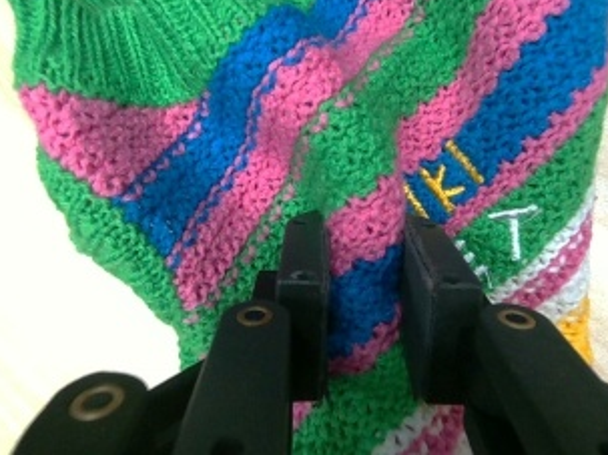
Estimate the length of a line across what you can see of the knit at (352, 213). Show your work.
Actual size ≈ 11.0 cm
Opposite edges: (63, 213), (590, 213)
Size in the image = 590 - 63 = 527 px
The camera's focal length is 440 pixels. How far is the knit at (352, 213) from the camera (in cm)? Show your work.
Depth = focal length * actual size / size in the image = 440 * 11.0 / 527 = 9.2 cm
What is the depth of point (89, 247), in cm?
9.4
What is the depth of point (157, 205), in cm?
9.6
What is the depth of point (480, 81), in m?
0.09
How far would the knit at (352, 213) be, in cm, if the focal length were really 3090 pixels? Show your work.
Depth = focal length * actual size / size in the image = 3090 * 11.0 / 527 = 64.5 cm
